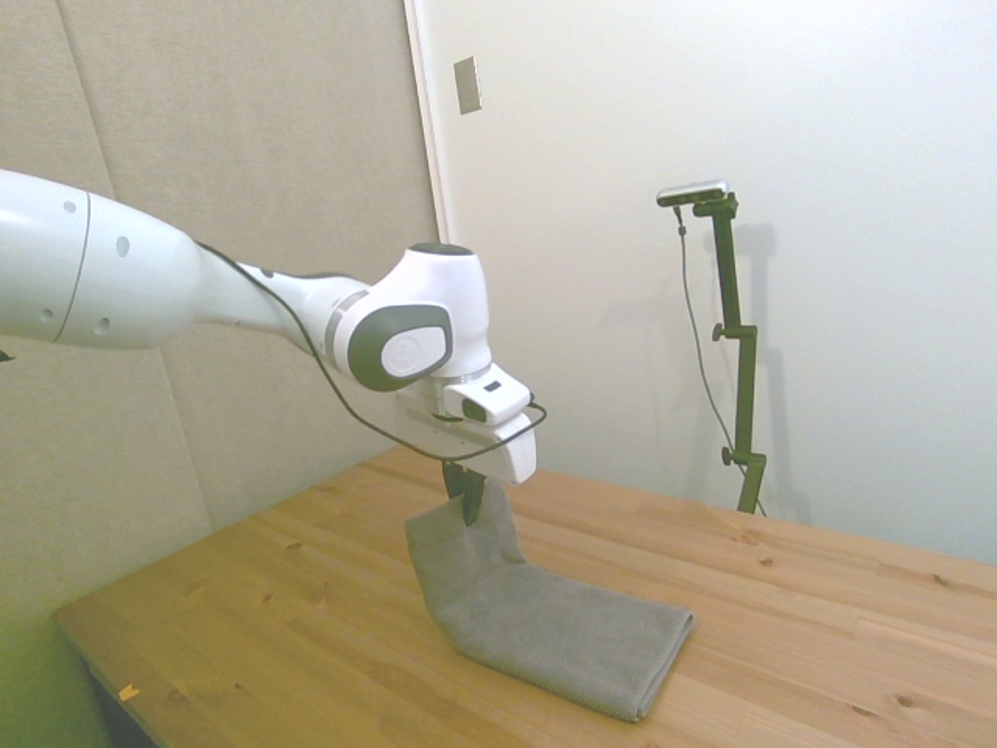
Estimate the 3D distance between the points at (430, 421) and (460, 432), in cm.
4.7
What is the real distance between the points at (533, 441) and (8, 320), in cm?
46.0
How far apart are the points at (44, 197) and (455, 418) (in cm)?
41.1
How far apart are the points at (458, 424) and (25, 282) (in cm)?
41.8
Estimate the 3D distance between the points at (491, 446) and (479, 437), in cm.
2.0
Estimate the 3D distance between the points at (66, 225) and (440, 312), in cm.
30.0
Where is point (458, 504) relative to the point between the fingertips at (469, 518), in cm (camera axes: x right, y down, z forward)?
-1.3, -2.1, -1.5
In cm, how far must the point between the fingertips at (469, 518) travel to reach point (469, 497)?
4.7
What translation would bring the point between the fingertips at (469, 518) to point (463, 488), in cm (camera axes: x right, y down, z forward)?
-0.6, -4.3, -3.3
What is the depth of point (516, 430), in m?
0.650
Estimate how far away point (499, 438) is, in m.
0.656
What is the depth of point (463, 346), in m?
0.640
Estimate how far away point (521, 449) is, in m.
0.655
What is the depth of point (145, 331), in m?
0.444
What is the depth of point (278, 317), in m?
0.623
